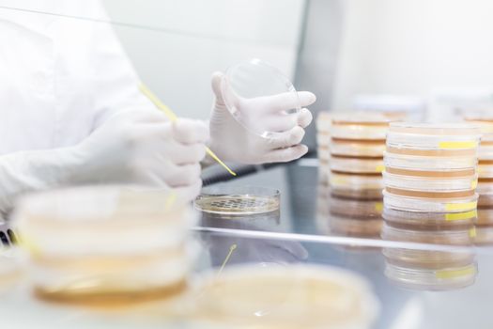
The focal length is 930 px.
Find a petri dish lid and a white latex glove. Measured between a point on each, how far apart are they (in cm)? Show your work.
Petri dish lid: pixel (435, 129), depth ~ 89.9 cm
White latex glove: pixel (252, 142), depth ~ 93.8 cm
Gap in the image plane ~ 17.7 cm
Depth gap = 93.8 - 89.9 = 3.9 cm
Straight-line distance = sqrt(gap in the image plane**2 + depth gap**2) = sqrt(17.7**2 + 3.9**2) = 18.1 cm
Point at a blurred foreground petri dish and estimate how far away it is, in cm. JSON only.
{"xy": [106, 244], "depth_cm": 59.0}
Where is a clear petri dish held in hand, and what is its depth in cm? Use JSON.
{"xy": [260, 98], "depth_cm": 91.0}
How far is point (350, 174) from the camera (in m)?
1.047
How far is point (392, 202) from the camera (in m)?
0.925
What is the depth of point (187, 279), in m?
0.621
